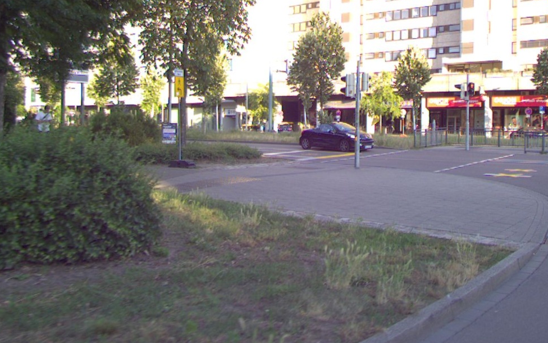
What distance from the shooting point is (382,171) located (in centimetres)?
1616

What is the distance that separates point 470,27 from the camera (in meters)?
66.7

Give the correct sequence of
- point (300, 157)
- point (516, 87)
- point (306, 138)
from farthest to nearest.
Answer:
1. point (516, 87)
2. point (306, 138)
3. point (300, 157)

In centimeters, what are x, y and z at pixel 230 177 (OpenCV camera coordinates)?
(-106, 14, 1379)

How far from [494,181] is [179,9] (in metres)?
11.4

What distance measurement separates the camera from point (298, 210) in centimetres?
967

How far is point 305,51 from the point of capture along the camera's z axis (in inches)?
1247

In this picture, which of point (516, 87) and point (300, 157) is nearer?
point (300, 157)

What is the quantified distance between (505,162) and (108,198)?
16.3 meters

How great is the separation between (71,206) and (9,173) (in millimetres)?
622

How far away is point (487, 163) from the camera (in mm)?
18781

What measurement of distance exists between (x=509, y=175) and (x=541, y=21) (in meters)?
57.1

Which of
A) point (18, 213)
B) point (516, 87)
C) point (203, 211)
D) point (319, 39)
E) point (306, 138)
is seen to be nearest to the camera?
point (18, 213)

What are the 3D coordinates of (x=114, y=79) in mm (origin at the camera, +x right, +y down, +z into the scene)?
(-12978, -7202, 45347)

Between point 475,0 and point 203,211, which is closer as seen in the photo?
point 203,211

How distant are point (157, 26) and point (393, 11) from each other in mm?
62339

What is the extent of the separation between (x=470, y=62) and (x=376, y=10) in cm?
1703

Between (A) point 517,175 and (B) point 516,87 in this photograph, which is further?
(B) point 516,87

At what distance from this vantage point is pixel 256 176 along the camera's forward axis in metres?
14.2

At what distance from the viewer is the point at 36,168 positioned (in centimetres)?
549

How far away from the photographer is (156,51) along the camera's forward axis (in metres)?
19.5

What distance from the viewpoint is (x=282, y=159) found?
20554 millimetres

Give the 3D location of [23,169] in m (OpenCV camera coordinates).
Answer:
(-2.40, -0.03, 5.46)
